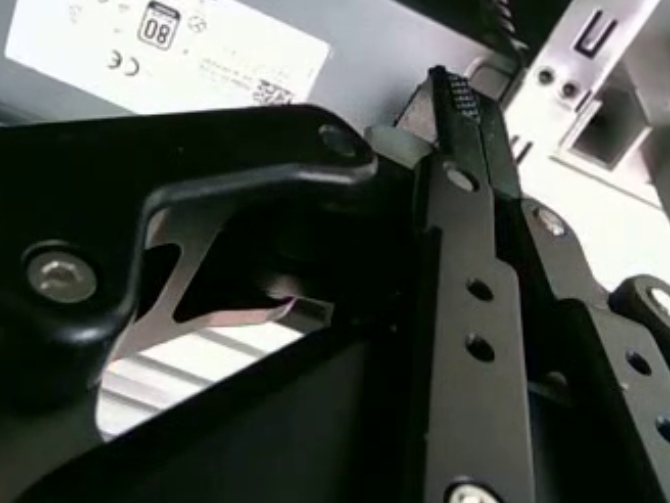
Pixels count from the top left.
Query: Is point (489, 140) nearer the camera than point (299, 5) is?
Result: Yep.
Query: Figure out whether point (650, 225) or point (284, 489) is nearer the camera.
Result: point (284, 489)
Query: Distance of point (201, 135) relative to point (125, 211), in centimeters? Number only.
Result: 2.0
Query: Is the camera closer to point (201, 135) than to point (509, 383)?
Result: Nope.
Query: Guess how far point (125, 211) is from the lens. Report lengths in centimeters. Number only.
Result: 8.5
